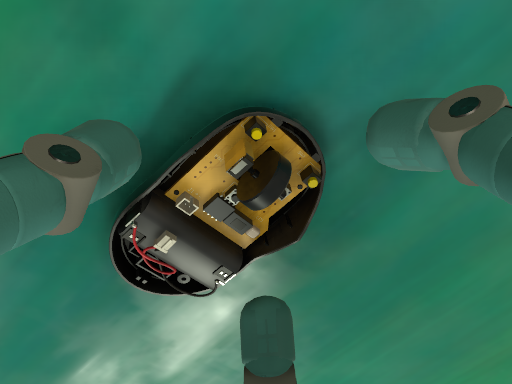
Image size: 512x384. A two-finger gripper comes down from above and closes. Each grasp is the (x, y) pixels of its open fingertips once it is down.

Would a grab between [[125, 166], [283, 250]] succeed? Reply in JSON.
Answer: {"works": true}

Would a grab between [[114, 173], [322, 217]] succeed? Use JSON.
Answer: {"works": true}

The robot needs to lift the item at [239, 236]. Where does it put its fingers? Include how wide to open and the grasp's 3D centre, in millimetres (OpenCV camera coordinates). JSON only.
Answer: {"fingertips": [[127, 154], [283, 256]], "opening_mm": 85, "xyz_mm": [-18, 8, 195]}

